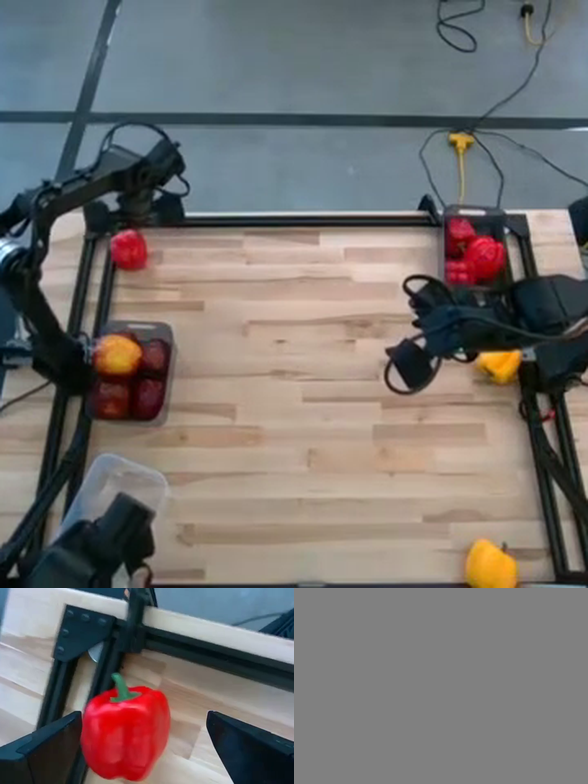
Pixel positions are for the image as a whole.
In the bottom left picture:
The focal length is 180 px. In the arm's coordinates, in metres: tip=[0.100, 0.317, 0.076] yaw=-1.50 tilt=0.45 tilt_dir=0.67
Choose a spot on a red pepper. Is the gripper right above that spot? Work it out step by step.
Red pepper: pixel (125, 731)
Spot straight below the gripper: (150, 714)
Offset right in the picture ≈ -0.018 m
Offset up in the picture ≈ -0.014 m
Picture right, in the arm's axes = (cos(yaw), sin(yaw)) = (cos(-1.50), sin(-1.50)) = (0.071, -0.997)
Picture up, in the arm's axes = (-sin(yaw), cos(yaw)) = (0.997, 0.071)
Move = offset right · picture right + offset up · picture up = -0.018 · (0.071, -0.997) + (-0.014) · (0.997, 0.071) = (-0.015, 0.017) m
Goal = tip + move = (0.100, 0.317) + (-0.015, 0.017) = (0.085, 0.334) m
Distance to move = √((-0.015)² + 0.017²) = 0.023 m
Lined up (within 0.02 m)? 0.023 ≥ 0.02, so no
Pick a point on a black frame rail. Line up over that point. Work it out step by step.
Black frame rail: pixel (103, 671)
Spot straight below the gripper: (150, 714)
Offset right in the picture ≈ -0.059 m
Offset up in the picture ≈ 0.038 m
Picture right, in the arm's axes = (cos(yaw), sin(yaw)) = (cos(-1.50), sin(-1.50)) = (0.071, -0.997)
Picture up, in the arm's axes = (-sin(yaw), cos(yaw)) = (0.997, 0.071)
Move = offset right · picture right + offset up · picture up = -0.059 · (0.071, -0.997) + 0.038 · (0.997, 0.071) = (0.034, 0.062) m
Goal = tip + move = (0.100, 0.317) + (0.034, 0.062) = (0.134, 0.379) m
Distance to move = √(0.034² + 0.062²) = 0.071 m
Already lined up (within 0.02 m)? 0.071 ≥ 0.02, so no
